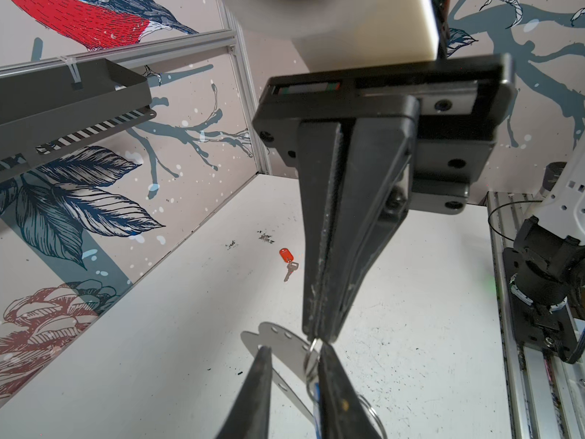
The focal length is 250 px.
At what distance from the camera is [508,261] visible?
0.48 metres

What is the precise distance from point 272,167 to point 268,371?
930 mm

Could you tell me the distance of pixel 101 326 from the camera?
1.689ft

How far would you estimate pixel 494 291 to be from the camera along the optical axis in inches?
17.60

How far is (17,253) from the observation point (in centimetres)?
44.3

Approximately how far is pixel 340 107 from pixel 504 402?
441 mm

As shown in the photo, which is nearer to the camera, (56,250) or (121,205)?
(56,250)

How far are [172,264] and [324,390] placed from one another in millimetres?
635

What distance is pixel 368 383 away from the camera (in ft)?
1.21

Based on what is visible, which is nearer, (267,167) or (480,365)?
(480,365)

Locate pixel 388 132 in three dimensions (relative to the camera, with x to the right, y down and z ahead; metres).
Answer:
(0.034, -0.029, 0.087)

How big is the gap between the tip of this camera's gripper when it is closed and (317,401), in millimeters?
21

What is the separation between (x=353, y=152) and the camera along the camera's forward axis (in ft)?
0.30

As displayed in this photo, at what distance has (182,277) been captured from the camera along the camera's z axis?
0.59 m

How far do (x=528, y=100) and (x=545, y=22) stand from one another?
12.9cm

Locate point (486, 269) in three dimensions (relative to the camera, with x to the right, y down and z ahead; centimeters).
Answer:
(37.8, 9.1, 48.2)

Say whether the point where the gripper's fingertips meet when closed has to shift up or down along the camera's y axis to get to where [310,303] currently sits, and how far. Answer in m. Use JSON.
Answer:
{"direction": "up", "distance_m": 0.019}

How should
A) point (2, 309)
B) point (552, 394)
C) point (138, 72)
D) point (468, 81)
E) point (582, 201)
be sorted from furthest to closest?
point (138, 72)
point (2, 309)
point (552, 394)
point (582, 201)
point (468, 81)

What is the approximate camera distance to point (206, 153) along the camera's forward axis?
759 mm

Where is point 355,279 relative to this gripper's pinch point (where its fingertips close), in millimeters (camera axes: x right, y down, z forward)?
(28, -24, 14)

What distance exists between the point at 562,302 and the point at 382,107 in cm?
52.0

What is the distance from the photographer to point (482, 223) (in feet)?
1.89

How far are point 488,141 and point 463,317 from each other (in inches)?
16.96

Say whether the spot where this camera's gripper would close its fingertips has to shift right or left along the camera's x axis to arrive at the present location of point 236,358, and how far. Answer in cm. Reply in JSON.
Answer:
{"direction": "left", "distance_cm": 9.4}

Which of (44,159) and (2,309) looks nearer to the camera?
(44,159)

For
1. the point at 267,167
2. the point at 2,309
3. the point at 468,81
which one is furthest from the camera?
the point at 267,167

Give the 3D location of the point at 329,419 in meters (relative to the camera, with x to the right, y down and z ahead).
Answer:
(0.010, 0.051, 0.069)
